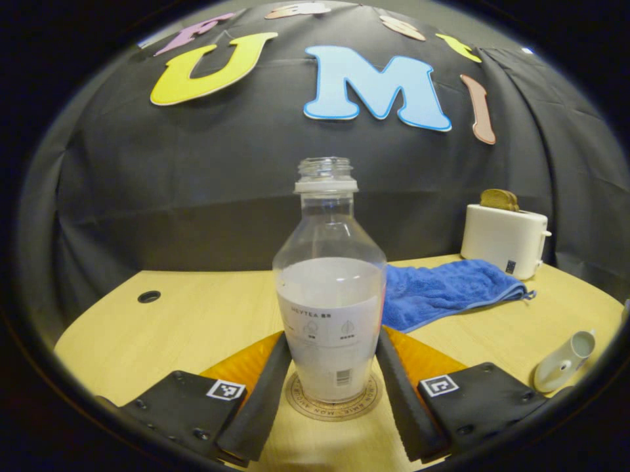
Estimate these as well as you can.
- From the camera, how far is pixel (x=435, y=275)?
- Looks like 337 millimeters.
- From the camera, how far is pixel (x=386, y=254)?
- Looks like 488 millimeters.
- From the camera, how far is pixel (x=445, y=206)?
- Looks like 454 millimeters.
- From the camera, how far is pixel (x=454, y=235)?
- Looks like 485 millimeters.
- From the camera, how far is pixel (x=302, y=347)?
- Looks like 104 millimeters.
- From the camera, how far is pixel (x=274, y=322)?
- Looks like 289 millimeters.
